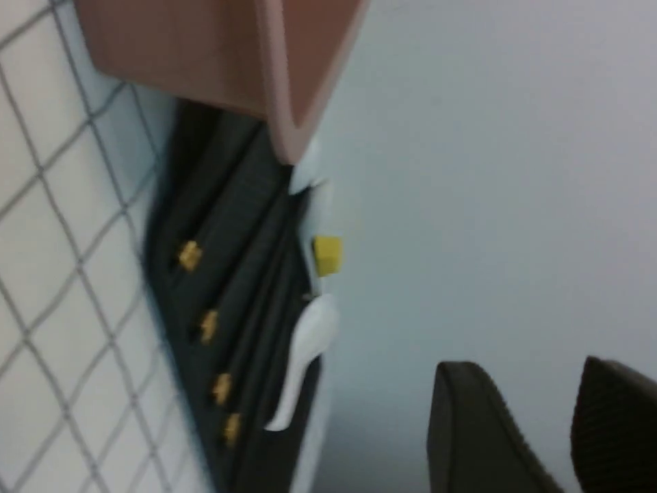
far object pixel (94, 343) vs pixel (172, 438) ... Pixel (172, 438).
closer: pixel (421, 124) or pixel (54, 37) ... Pixel (54, 37).
line length pixel (554, 80) to pixel (94, 343) ... 0.505 metres.
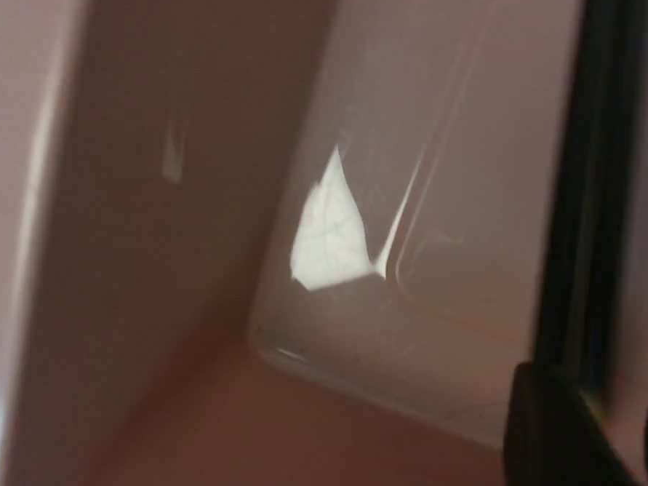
far object pixel (566, 429) vs pixel (263, 144) ... Pixel (263, 144).
closer: pixel (34, 131) or pixel (620, 199) ... Pixel (34, 131).
line length pixel (261, 215) to pixel (566, 429) ... 0.107 metres.
